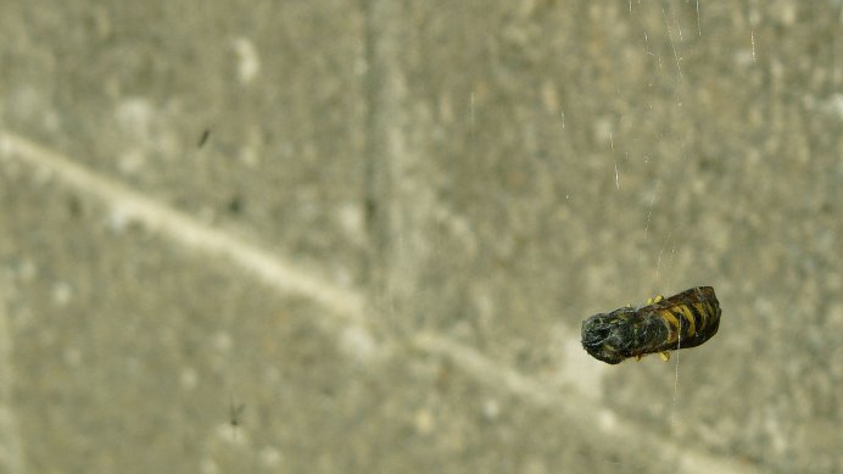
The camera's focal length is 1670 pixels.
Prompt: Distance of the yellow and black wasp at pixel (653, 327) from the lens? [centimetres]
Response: Approx. 16.9cm

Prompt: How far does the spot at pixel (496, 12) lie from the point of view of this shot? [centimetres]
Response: Approx. 19.3cm

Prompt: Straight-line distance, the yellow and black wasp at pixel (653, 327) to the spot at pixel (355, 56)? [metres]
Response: Approx. 0.057m

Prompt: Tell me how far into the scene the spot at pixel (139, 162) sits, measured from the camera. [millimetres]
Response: Approx. 227mm

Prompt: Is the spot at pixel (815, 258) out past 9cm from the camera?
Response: Yes

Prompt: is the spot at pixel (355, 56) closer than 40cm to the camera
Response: Yes

